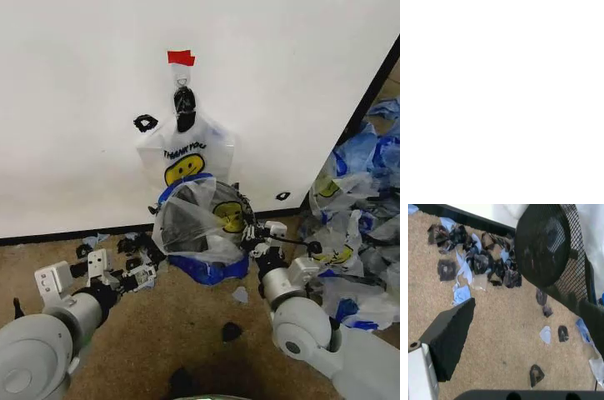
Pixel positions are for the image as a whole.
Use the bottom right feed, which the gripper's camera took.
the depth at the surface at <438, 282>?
45.5 centimetres
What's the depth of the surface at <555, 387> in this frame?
53.3 centimetres
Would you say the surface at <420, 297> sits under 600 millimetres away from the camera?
yes
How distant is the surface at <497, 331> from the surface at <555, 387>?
30.1 centimetres
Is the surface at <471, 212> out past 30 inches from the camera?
no
